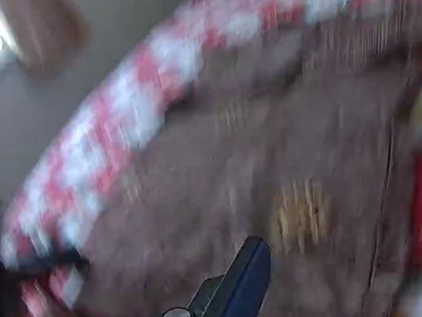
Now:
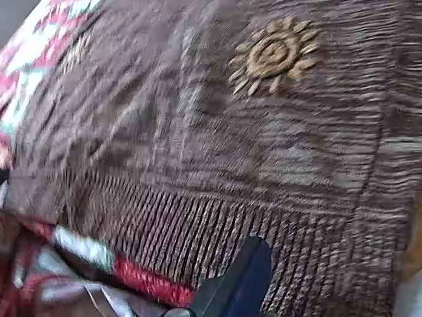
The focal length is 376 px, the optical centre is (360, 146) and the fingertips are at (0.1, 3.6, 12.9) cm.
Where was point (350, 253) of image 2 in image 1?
out of view
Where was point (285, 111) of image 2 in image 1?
[308, 258]
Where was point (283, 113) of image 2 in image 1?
[307, 259]
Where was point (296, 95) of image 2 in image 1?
[315, 247]
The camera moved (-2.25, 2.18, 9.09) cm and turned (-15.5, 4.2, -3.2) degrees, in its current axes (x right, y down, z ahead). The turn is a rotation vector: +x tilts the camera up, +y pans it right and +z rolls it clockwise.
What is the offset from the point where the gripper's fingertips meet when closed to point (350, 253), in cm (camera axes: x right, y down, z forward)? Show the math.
In image 1: out of view, so can't triangulate
Depth ≈ 13.4 cm
Right of the camera = (x - centre x) * depth / focal length = (350 - 360) * 13.4 / 376 = -0.4 cm
Down from the camera = (y - centre y) * depth / focal length = (253 - 146) * 13.4 / 376 = 3.8 cm
From the fingertips = (right, down, depth) - fingertips = (-0.4, 3.8, 13.4) - (0.1, 3.6, 12.9) = (-0.5, 0.2, 0.5) cm
Between the fingers? yes
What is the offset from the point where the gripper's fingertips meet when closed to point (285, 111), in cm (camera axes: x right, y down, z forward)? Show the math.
In image 1: (308, 258)
Lens distortion: too large to triangulate
Depth ≈ 17.7 cm
Right of the camera = (x - centre x) * depth / focal length = (285 - 360) * 17.7 / 376 = -3.5 cm
Down from the camera = (y - centre y) * depth / focal length = (111 - 146) * 17.7 / 376 = -1.6 cm
From the fingertips = (right, down, depth) - fingertips = (-3.5, -1.6, 17.7) - (0.1, 3.6, 12.9) = (-3.6, -5.2, 4.8) cm
Between the fingers? no
